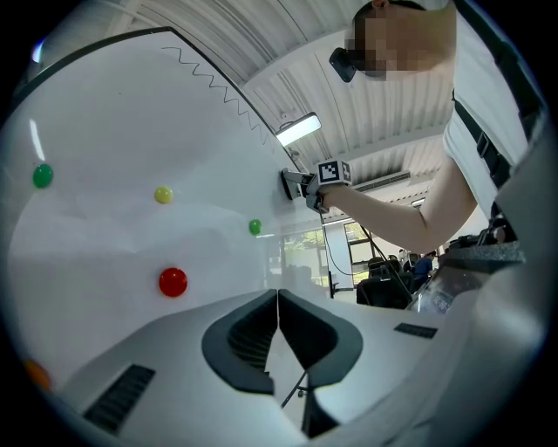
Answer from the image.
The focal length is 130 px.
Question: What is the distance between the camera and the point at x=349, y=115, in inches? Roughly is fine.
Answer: Roughly 58 in from the viewpoint.

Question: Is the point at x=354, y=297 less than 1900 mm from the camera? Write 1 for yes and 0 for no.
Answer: 0

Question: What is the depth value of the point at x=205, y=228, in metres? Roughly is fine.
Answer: The camera is 0.17 m from the point at x=205, y=228.

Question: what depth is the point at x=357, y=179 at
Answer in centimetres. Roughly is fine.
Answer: The depth is 297 cm.

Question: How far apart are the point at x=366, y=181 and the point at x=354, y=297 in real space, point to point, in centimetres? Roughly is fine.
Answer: The distance is about 374 cm.

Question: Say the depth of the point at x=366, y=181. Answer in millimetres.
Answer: It's 3023 mm away.

